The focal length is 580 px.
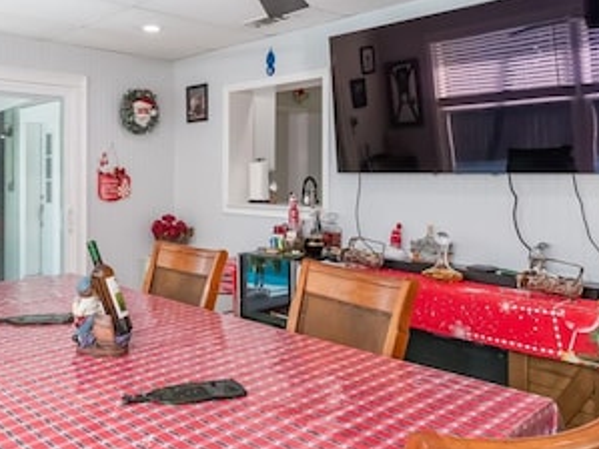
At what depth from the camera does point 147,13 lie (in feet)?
11.2

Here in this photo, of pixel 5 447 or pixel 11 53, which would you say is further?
pixel 11 53

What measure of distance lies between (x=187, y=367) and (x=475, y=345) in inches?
72.1

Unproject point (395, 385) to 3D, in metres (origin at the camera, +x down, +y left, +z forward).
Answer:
(0.39, -0.22, 1.57)

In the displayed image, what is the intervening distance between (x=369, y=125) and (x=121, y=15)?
1688mm

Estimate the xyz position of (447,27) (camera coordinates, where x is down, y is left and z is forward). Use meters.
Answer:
(-1.06, -0.75, 3.26)

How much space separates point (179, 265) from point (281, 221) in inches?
70.5

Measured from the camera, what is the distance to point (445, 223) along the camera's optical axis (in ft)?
11.9

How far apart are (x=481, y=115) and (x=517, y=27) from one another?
1.50 feet

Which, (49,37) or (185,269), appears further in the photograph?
(49,37)

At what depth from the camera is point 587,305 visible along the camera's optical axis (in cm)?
285

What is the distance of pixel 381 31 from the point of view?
3490 millimetres

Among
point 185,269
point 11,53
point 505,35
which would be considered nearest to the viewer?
point 185,269

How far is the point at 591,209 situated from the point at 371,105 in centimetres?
122

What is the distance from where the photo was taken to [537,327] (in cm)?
282

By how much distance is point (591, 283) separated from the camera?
3168mm

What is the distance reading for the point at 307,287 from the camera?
2.19 meters

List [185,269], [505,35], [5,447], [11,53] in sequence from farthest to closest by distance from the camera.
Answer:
1. [11,53]
2. [505,35]
3. [185,269]
4. [5,447]

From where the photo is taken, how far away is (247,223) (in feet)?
14.9

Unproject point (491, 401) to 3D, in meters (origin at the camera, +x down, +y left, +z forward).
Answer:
(0.40, -0.42, 1.52)

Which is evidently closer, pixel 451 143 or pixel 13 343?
pixel 13 343

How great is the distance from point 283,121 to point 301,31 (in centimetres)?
241

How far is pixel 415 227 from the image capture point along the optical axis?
3.75 meters
